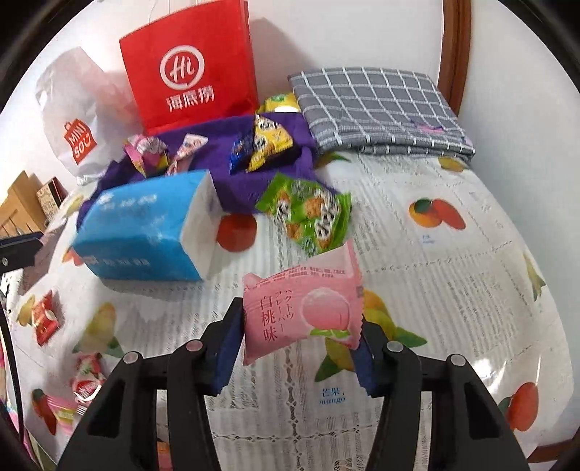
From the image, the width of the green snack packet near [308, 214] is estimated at 0.052 m.
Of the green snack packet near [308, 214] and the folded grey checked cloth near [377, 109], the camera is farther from the folded grey checked cloth.
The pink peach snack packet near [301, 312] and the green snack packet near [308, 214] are 0.104 m apart.
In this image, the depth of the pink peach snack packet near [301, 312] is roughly 0.089 m.
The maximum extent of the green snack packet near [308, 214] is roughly 0.084 m.
